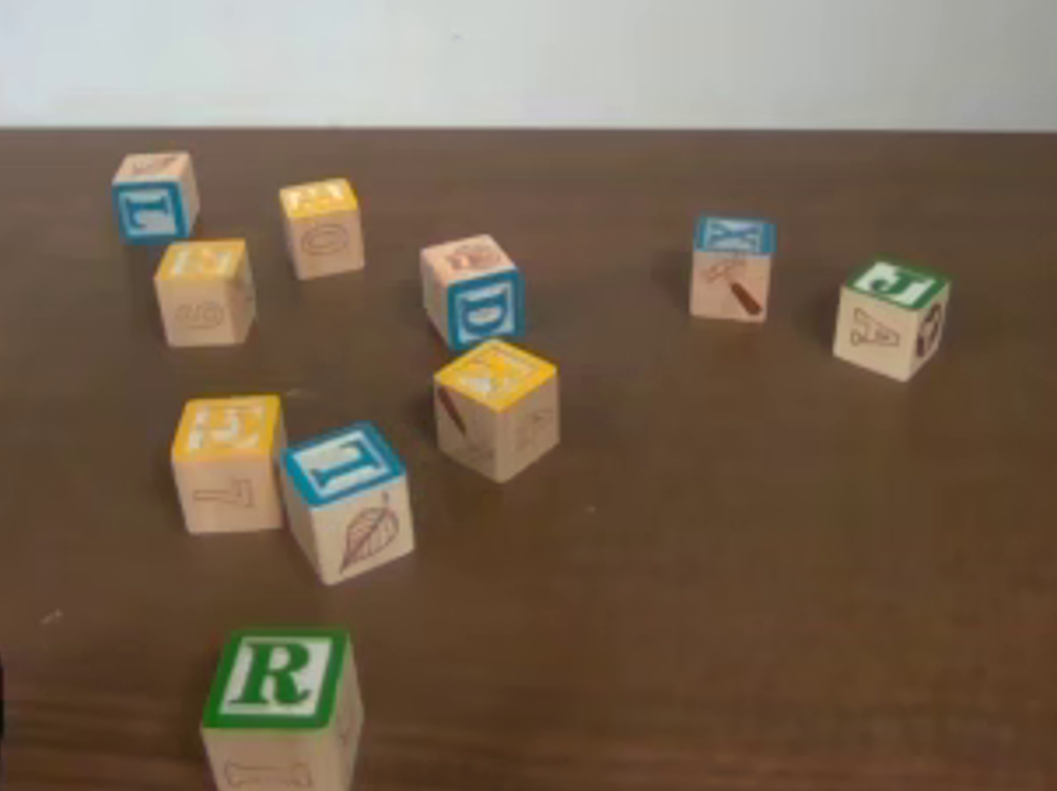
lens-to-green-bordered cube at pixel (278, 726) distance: 25.7 centimetres
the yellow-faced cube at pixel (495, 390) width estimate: 3.9 centimetres
